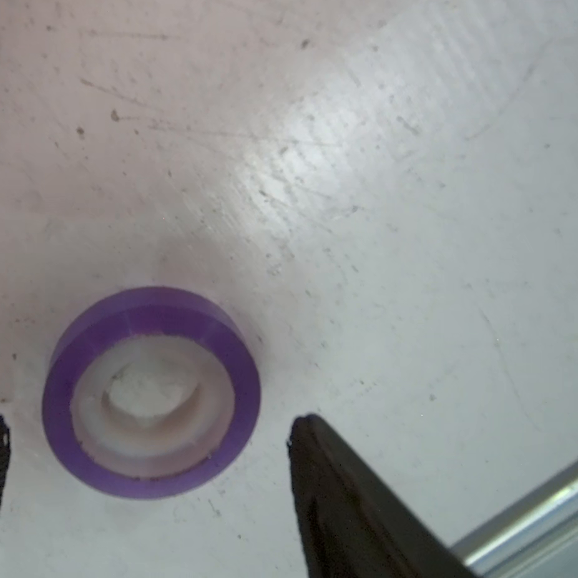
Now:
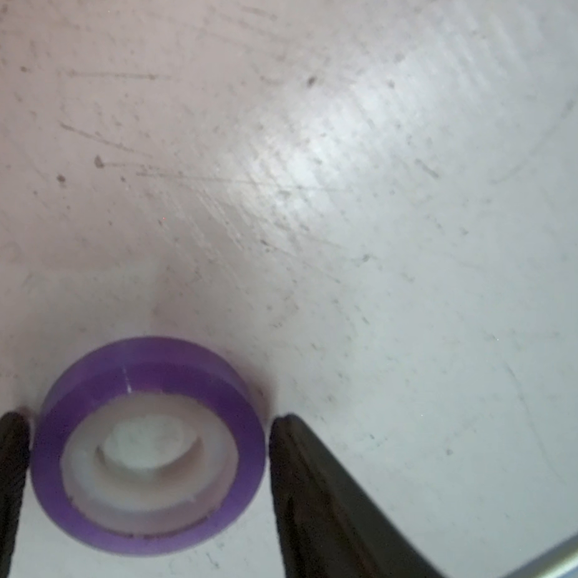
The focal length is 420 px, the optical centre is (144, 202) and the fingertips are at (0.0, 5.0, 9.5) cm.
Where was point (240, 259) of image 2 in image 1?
[242, 209]
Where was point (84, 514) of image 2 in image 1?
[93, 458]
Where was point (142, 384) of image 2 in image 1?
[145, 327]
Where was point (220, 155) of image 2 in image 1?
[224, 110]
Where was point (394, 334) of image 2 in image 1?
[381, 282]
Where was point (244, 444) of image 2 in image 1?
[241, 385]
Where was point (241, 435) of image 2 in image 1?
[238, 378]
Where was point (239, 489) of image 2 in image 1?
[236, 428]
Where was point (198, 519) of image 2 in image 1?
[199, 460]
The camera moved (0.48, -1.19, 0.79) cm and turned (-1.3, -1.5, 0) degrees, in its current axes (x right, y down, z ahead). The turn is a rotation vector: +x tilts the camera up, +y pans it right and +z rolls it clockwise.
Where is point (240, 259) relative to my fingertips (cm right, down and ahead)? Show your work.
Match in image 1: (242, 209)
Lens distortion: small
With the camera's turn undone = (242, 209) rotated by (1.3, 1.5, 0) degrees = (254, 199)
Parallax in y = 199 - 259 = -60 px
Pixels from centre = 199 - 202 = -3 px
Depth = (focal length × move down - pixels from centre × move ahead) / parallax = (420 × (-1.19) - (-3) × 0.79) / (-60) = (-499.8 - (-2.37)) / (-60) = -497.43 / (-60) = 8.3 cm
Right of the camera = (x - centre x) × depth / focal length = (240 - 144) × 8.3 / 420 = 1.9 cm
Down from the camera = (y - centre y) × depth / focal length = (259 - 202) × 8.3 / 420 = 1.1 cm
Offset = (right, down, depth) - fingertips = (1.9, 1.1, 8.3) - (0.0, 5.0, 9.5) = (1.9, -3.9, -1.2) cm
Is that point where the fingertips would close? no
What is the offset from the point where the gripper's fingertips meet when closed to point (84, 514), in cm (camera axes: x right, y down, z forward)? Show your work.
Match in image 1: (93, 458)
Lens distortion: small
With the camera's turn undone = (93, 458) rotated by (1.3, 1.5, 0) degrees = (105, 444)
Parallax in y = 444 - 514 = -70 px
Pixels from centre = 444 - 202 = 242 px
Depth = (focal length × move down - pixels from centre × move ahead) / parallax = (420 × (-1.19) - 242 × 0.79) / (-70) = (-499.8 - 191.18) / (-70) = -690.98 / (-70) = 9.9 cm
Right of the camera ≈ -1.4 cm
Down from the camera ≈ 6.9 cm
Offset = (right, down, depth) - fingertips = (-1.4, 6.9, 9.9) - (0.0, 5.0, 9.5) = (-1.4, 1.9, 0.4) cm
Is that point where the fingertips would close? maybe
